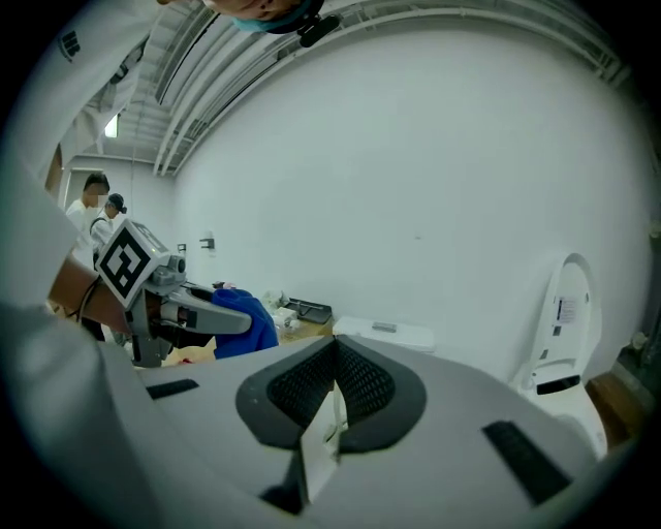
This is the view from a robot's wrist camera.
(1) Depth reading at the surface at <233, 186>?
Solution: ~114.1 centimetres
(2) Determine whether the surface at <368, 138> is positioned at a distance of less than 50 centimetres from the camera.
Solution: Nope
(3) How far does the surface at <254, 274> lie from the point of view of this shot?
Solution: ~107.1 centimetres
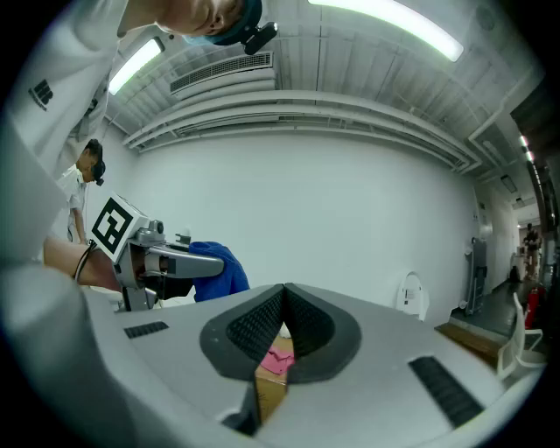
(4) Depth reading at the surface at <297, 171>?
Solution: ~142.5 centimetres
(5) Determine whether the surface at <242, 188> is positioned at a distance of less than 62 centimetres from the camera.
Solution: Nope
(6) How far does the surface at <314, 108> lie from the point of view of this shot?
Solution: ~115.5 centimetres
